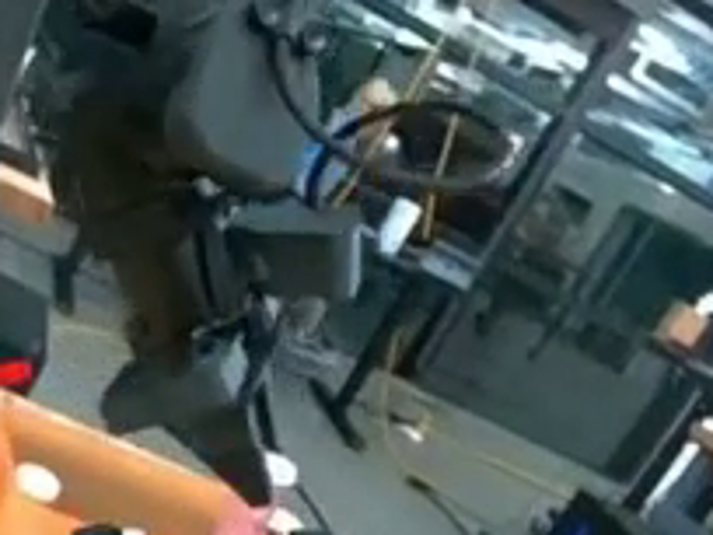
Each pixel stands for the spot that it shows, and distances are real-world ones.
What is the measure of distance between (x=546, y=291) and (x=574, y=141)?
65.6cm

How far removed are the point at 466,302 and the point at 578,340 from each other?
1.866 feet

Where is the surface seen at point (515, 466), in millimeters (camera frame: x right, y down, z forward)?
(687, 896, 5271)

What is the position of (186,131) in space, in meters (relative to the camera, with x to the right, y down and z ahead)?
(-0.064, -0.050, 0.427)

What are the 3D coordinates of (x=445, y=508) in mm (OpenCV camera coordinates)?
(326, 921, 4433)

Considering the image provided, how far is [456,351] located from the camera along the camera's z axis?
5295 millimetres

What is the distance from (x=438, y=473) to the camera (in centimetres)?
474.2

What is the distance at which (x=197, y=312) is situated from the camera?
496 mm

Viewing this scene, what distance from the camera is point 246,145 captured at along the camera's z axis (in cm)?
43.8

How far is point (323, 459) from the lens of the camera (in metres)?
4.208

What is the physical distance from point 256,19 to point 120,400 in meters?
0.158

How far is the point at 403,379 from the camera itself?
5247mm

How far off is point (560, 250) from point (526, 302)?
0.269 metres

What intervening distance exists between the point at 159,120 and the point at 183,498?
1.127 ft

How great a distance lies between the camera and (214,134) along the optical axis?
0.429 metres

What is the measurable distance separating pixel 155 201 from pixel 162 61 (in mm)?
61

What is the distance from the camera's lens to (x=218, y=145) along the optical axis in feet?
1.411

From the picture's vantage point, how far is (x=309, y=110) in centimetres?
45.4
